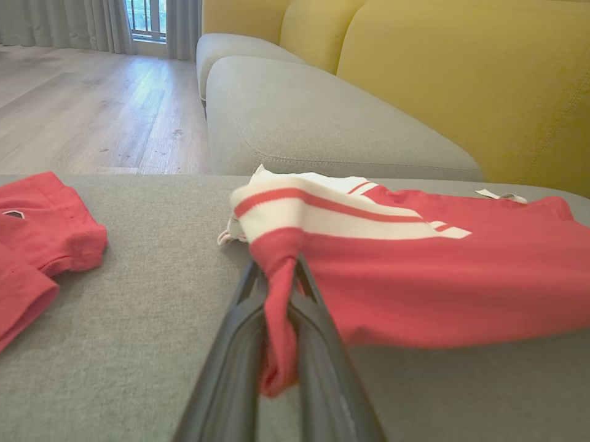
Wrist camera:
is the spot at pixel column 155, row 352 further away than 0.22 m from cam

no

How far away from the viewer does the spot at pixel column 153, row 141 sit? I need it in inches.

around 50.7 in

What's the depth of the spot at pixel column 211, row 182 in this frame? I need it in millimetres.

around 329 mm

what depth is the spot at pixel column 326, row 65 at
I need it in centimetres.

around 156.8 cm

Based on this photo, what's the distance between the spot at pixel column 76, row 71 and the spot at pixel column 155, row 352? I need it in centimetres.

around 269.8 cm

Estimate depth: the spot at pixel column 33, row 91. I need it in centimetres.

around 157.8 cm

